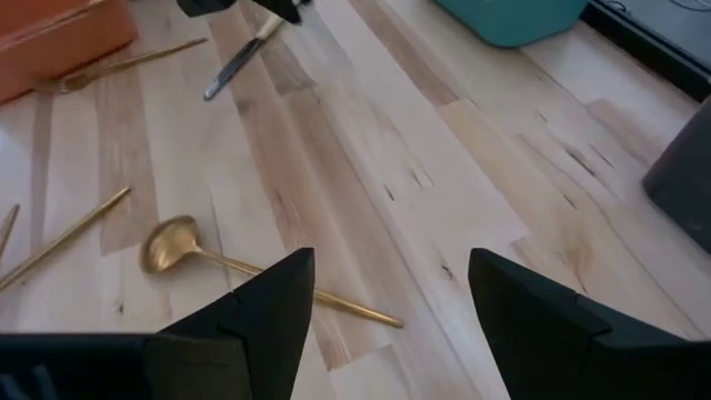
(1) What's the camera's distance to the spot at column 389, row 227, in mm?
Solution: 281 millimetres
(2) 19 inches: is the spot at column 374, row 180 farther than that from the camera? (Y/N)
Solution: N
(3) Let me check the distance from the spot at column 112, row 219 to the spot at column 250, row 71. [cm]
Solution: 20.3 centimetres
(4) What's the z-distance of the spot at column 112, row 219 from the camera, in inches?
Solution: 11.6 inches
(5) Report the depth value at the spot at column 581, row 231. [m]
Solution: 0.271 metres
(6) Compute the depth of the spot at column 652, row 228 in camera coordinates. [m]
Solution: 0.269 metres
